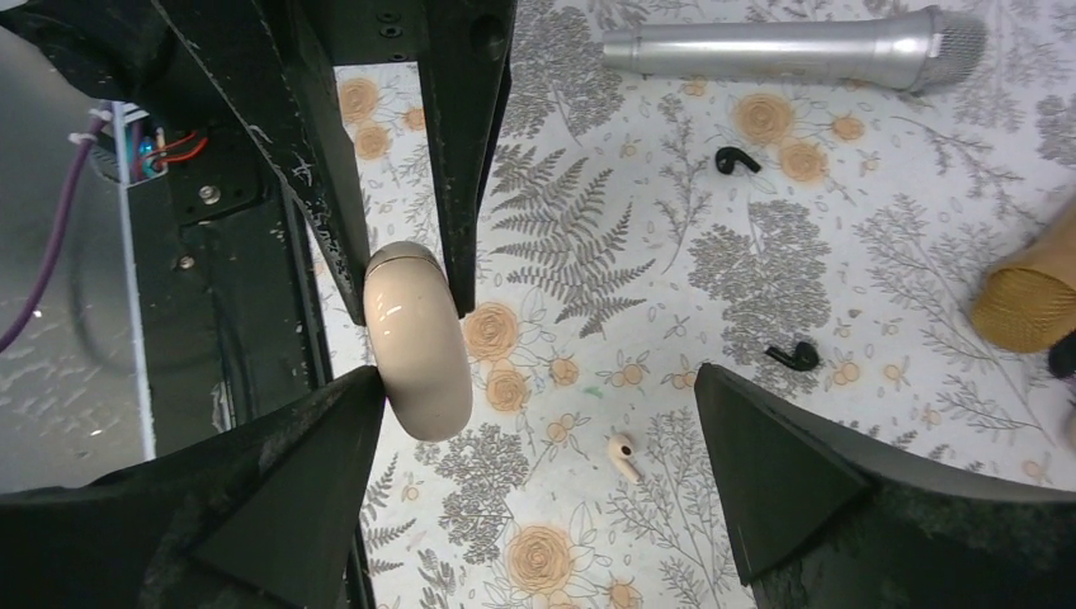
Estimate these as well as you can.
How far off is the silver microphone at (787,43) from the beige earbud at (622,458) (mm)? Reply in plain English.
Approximately 286 mm.
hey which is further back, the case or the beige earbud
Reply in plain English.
The beige earbud is more distant.
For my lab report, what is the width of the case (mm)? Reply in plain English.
About 23 mm.
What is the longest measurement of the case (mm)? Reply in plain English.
Approximately 54 mm.
